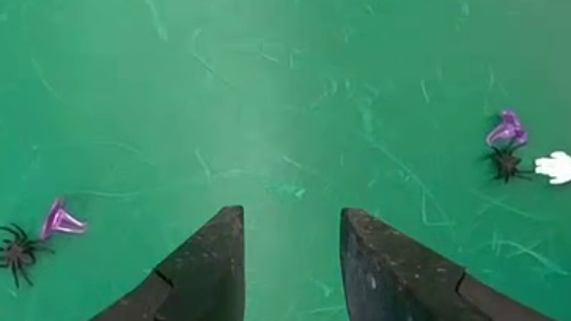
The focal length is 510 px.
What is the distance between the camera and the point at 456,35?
0.352 m

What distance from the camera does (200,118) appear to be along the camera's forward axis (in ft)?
0.978

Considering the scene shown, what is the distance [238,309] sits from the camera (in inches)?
3.45

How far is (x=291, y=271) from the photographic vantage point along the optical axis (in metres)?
0.297

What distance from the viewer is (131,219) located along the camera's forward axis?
0.914 ft

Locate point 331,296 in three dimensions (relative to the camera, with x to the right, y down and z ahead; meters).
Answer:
(0.026, 0.078, 0.300)

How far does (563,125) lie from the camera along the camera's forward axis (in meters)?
0.361

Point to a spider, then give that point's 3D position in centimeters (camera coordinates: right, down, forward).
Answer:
(19, 255), at (-14.0, 5.0, 26.0)

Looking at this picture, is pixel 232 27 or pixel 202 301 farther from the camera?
pixel 232 27

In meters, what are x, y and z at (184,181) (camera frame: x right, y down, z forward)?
(-0.058, 0.012, 0.290)

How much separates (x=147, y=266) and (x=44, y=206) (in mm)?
64

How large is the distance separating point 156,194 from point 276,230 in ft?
0.236

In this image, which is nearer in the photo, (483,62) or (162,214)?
(162,214)

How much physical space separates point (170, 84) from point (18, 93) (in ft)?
0.280

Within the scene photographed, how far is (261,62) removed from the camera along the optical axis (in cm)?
31.4

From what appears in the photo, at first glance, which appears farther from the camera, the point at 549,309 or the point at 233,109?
the point at 549,309

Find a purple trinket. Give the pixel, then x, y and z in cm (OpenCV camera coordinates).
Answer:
(63, 217), at (-12.0, 3.1, 26.8)

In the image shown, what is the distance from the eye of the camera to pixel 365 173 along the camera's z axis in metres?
0.319

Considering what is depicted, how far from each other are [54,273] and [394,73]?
0.776 feet
